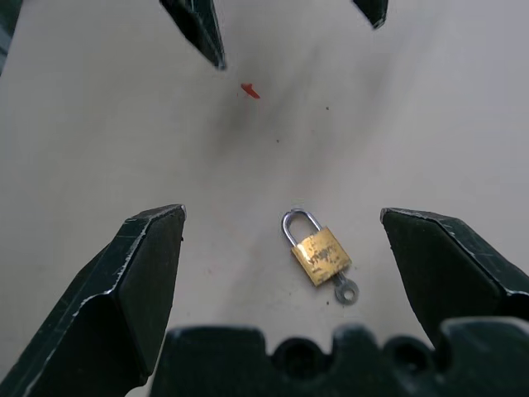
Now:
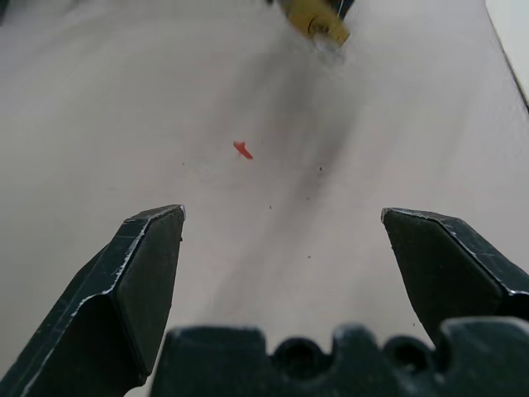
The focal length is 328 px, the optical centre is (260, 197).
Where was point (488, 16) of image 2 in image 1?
out of view
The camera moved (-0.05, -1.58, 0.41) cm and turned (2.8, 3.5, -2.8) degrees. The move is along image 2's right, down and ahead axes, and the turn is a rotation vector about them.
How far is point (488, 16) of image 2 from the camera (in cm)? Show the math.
Match in image 1: out of view, so can't triangulate
Depth ≈ 28.3 cm
